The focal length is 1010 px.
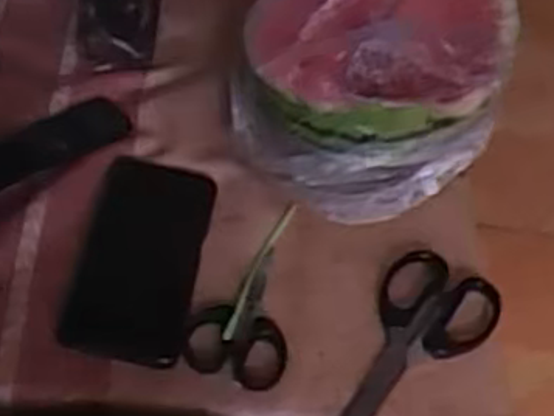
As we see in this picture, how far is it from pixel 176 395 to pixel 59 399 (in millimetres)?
70

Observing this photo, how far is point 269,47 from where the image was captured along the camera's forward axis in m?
0.654

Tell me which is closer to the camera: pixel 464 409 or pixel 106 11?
pixel 464 409

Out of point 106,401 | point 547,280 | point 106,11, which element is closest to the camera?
point 106,401

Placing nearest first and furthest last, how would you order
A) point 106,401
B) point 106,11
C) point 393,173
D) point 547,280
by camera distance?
point 106,401 < point 393,173 < point 106,11 < point 547,280

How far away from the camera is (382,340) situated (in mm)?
654

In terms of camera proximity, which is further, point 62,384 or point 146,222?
point 146,222

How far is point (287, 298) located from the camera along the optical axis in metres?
0.665

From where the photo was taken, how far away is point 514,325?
121.5 centimetres

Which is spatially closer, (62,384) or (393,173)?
(62,384)

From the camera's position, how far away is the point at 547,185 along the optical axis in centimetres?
138.8

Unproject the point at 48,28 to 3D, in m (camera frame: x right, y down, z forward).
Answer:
(-0.177, -0.140, 0.777)

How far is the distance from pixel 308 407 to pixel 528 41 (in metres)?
1.063

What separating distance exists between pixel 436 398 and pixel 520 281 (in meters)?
0.664

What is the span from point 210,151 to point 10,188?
0.151 m

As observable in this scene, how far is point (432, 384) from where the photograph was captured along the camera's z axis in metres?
0.638

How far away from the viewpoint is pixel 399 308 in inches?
26.29

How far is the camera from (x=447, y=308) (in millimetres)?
674

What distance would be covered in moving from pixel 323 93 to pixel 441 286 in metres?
0.155

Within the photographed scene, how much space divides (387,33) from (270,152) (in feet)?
0.371

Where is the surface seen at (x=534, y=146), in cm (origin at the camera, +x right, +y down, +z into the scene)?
(34.5, -8.1, 143.8)

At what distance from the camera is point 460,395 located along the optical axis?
63.9cm

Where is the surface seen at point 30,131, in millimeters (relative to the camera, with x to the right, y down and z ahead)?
(-173, -54, 695)
